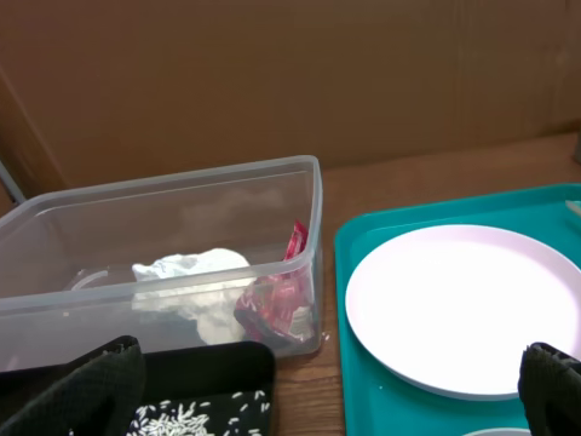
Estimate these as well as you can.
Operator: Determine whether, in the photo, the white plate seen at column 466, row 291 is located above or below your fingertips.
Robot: The white plate seen at column 466, row 291 appears above the fingertips in the photo.
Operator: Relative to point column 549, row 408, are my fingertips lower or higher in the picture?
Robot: The fingertips are higher in the picture.
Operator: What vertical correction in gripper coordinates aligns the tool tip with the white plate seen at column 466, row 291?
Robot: The gripper should go 12.8 centimetres down.
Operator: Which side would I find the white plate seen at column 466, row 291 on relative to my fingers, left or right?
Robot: Right, that's it.
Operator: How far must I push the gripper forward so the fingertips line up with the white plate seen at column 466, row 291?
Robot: I'd say 20.0 centimetres.
